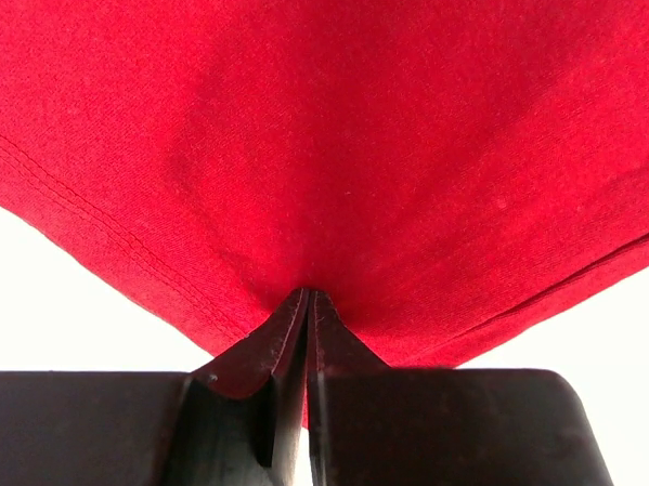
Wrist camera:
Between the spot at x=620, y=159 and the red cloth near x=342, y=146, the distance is 7.2 cm.
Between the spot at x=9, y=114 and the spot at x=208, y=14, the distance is 6.7 cm.
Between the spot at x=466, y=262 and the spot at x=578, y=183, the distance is 3.7 cm.
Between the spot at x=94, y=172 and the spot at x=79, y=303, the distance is 6.5 cm.
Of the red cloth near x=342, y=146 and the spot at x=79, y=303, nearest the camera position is the red cloth near x=342, y=146.
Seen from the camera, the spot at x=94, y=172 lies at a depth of 12.7 cm.
